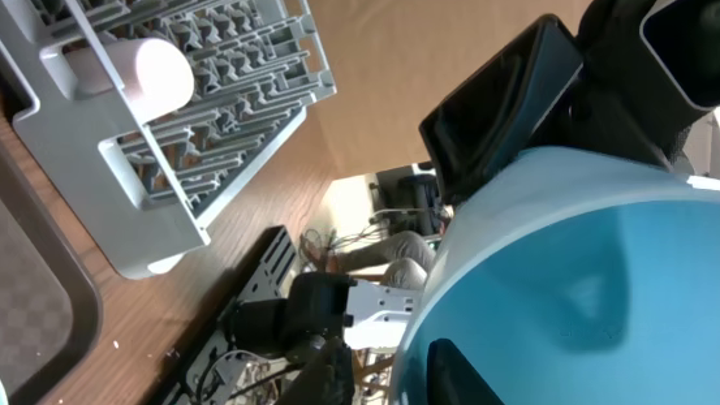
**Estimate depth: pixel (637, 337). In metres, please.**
Maybe 0.114 metres.

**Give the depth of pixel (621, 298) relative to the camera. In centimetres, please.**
11.7 centimetres from the camera.

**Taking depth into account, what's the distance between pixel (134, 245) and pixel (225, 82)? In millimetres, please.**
Somewhere around 299 millimetres.

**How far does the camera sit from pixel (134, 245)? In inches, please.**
Close to 15.0 inches.

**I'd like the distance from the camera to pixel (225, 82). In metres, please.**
I'd estimate 0.600 metres.

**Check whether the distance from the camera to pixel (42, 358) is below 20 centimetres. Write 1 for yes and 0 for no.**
0

